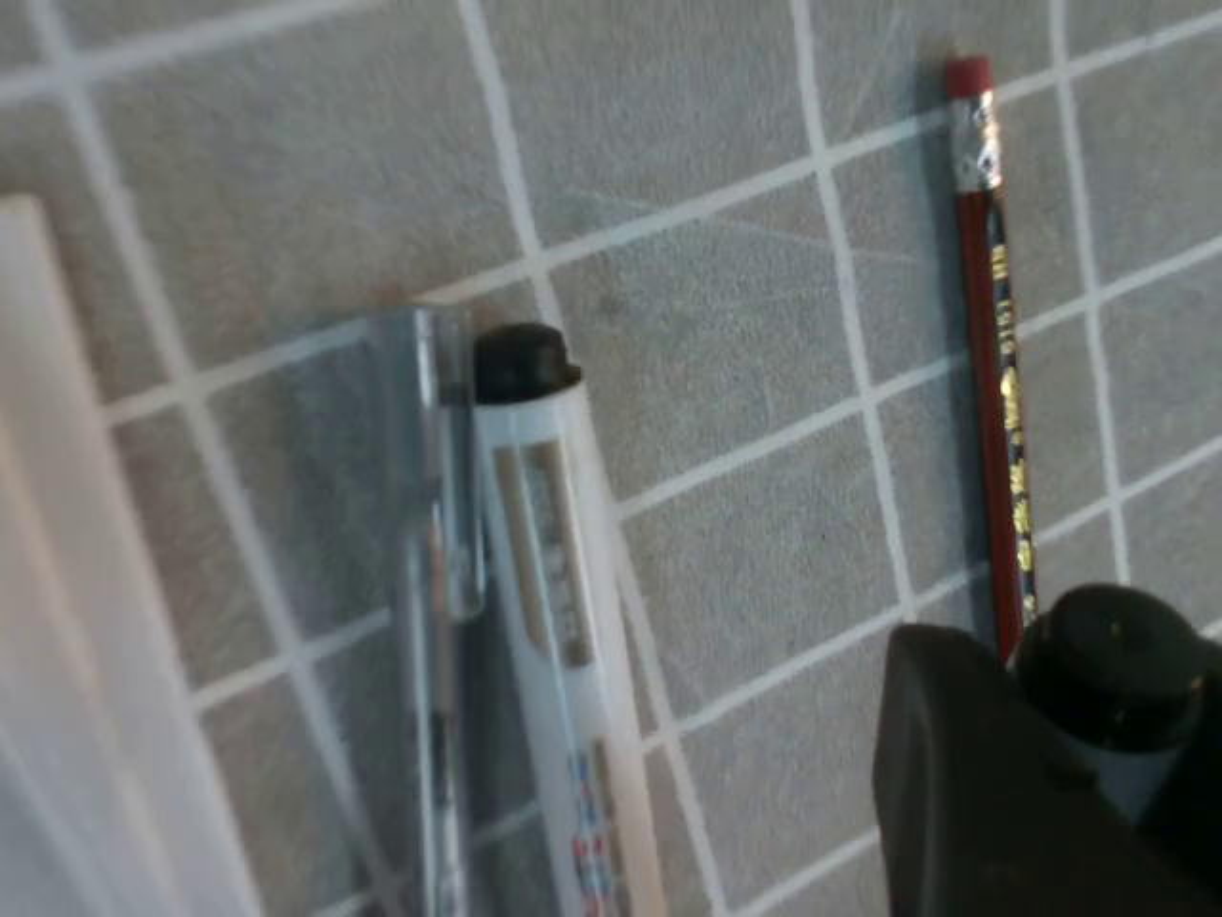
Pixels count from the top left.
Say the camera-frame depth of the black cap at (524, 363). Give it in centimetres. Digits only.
15.9
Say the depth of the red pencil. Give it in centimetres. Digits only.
19.2
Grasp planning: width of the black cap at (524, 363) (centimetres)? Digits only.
1.3
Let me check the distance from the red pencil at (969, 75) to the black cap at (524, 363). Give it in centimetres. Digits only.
9.3
